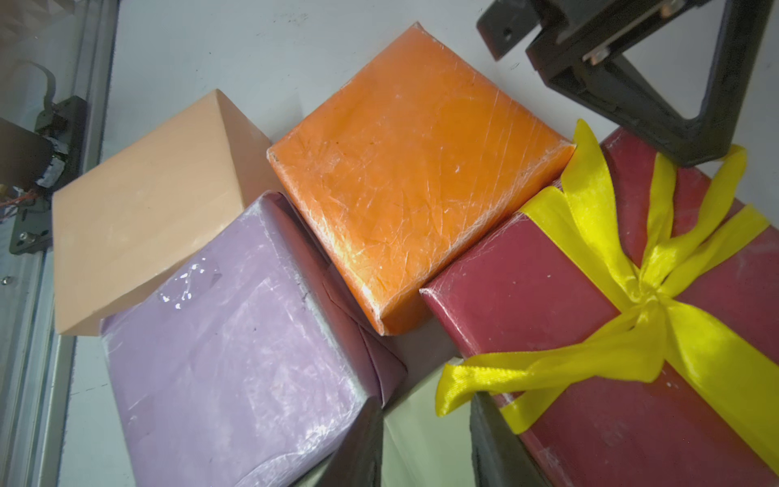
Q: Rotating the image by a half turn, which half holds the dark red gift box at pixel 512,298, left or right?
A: left
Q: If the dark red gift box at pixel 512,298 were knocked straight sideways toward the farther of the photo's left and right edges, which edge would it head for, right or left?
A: left
